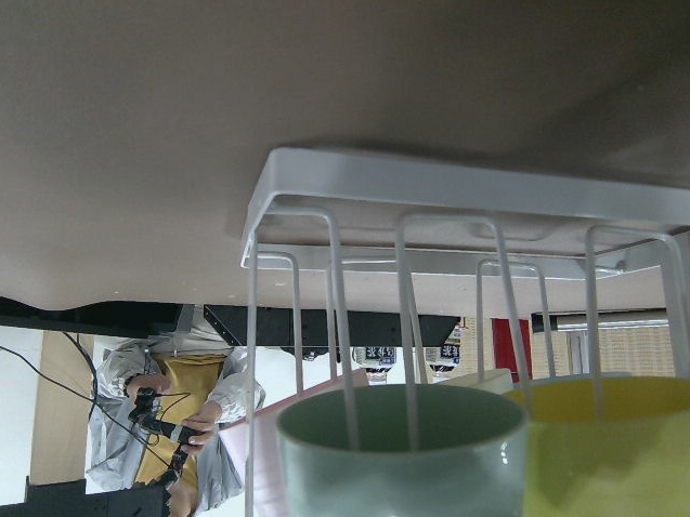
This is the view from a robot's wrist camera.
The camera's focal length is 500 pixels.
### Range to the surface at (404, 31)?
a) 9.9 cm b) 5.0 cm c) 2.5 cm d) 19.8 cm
a

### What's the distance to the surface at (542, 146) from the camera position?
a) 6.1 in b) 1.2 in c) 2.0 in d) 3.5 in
a

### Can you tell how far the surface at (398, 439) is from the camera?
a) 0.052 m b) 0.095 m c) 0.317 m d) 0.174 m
d

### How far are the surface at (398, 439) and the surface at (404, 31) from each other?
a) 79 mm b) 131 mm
b

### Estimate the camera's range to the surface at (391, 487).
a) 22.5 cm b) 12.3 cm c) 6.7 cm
b

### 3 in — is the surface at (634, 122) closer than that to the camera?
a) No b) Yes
a

